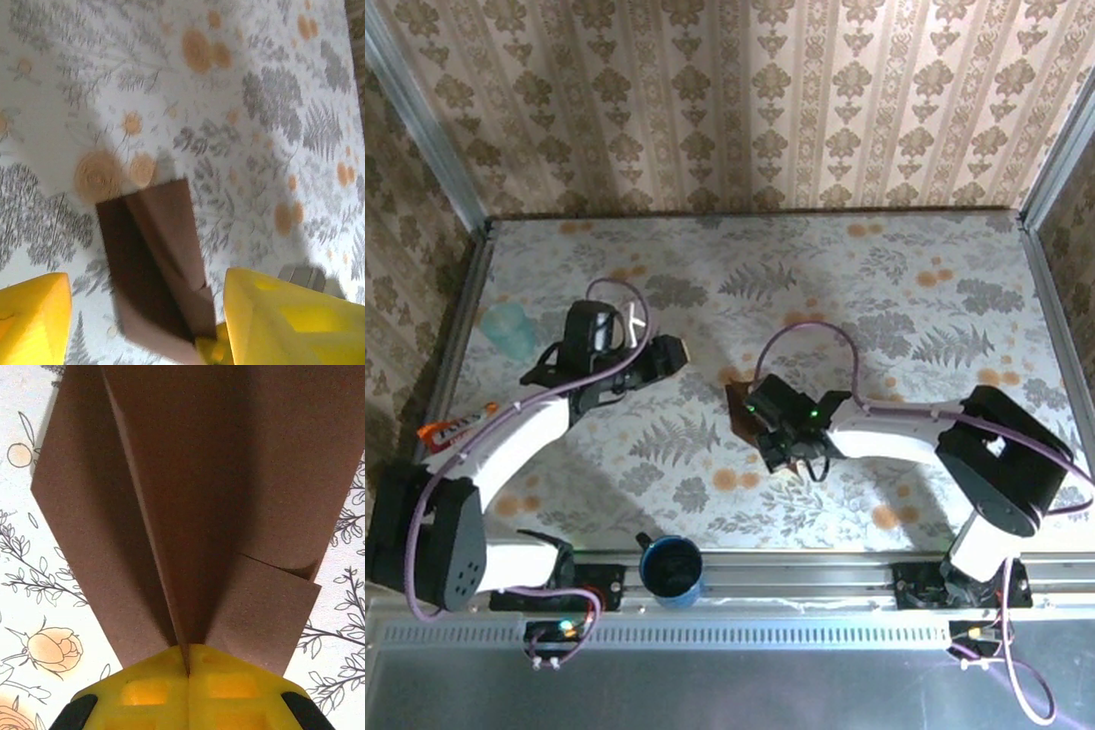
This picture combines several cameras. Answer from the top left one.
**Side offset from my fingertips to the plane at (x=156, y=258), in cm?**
0.9 centimeters to the right

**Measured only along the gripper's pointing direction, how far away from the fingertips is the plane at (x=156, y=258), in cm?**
13.8 centimeters

